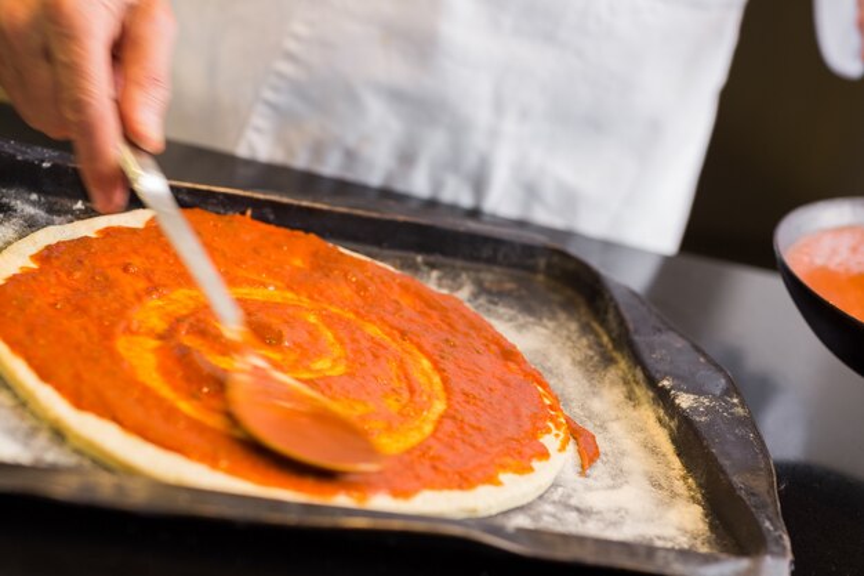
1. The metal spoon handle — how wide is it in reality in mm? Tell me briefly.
Just about 13 millimetres.
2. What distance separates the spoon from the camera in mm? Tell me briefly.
Close to 833 millimetres.
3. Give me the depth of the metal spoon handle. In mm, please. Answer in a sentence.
Its depth is about 833 millimetres.
